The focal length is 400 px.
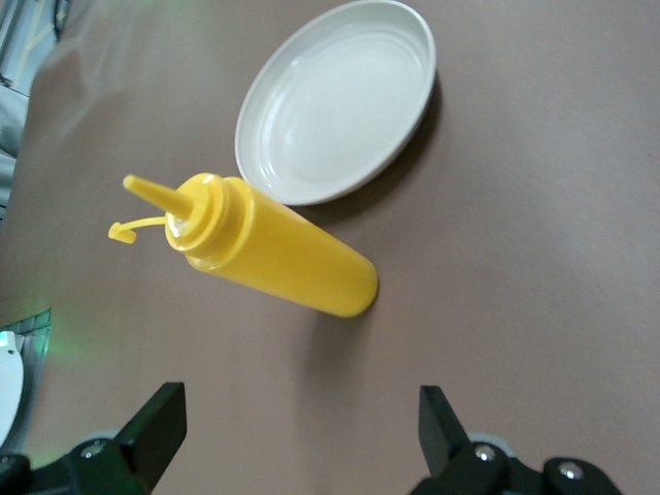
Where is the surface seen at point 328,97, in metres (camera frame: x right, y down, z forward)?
(-0.004, -0.140, 0.367)

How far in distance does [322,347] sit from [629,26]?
0.292 meters

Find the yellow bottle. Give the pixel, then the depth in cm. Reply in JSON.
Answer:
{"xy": [274, 253], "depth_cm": 19.7}

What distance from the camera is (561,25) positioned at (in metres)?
0.272

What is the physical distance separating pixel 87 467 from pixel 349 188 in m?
0.242

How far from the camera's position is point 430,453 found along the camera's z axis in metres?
0.130

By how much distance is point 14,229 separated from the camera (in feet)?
2.271

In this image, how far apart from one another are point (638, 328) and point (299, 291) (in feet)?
0.589

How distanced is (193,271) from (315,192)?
0.162 meters

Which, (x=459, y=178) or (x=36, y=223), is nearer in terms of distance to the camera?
(x=459, y=178)

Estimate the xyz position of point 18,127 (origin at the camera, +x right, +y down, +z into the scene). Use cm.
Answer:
(-70.2, -27.2, 88.2)

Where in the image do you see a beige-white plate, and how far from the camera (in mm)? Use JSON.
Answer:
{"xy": [336, 99], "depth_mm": 361}

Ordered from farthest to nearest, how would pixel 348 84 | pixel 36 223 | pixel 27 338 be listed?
pixel 36 223
pixel 27 338
pixel 348 84

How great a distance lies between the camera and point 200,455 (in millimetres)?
329

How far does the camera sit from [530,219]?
9.70 inches

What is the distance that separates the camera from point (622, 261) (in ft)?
0.704

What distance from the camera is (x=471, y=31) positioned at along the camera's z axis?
0.309 meters

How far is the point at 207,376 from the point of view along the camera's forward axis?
0.350 m

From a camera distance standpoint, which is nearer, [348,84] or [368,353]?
[368,353]
